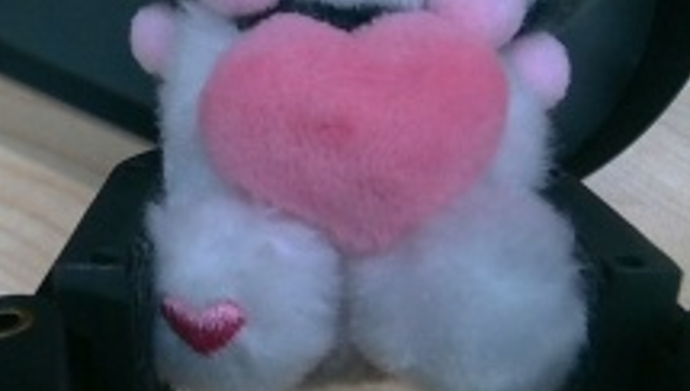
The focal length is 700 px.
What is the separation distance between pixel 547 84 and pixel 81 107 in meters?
0.129

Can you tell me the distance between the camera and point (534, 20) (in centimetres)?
7.4

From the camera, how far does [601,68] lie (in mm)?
188

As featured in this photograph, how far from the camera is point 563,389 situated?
0.077 metres

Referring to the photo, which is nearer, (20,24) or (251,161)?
(251,161)

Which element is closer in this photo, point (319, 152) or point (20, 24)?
point (319, 152)

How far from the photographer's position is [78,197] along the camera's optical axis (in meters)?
0.169

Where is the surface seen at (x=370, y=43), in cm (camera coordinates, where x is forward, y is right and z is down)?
(6.0, 0.2, -1.3)

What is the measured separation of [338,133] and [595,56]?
0.150 meters

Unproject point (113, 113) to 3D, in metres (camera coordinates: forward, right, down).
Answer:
(0.170, -0.058, -0.021)

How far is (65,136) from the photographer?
17.0cm

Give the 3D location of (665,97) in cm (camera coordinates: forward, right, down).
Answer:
(16.3, 7.1, -2.2)

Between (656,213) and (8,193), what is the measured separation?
0.543 feet

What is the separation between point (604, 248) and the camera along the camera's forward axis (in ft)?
0.259

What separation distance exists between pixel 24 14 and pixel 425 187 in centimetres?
14.8

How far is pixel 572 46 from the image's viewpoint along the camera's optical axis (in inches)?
7.41

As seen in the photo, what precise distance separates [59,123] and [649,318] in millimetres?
144

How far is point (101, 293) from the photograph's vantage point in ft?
0.228

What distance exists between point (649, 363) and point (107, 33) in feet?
0.475

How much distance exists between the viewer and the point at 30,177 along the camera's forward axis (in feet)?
0.552
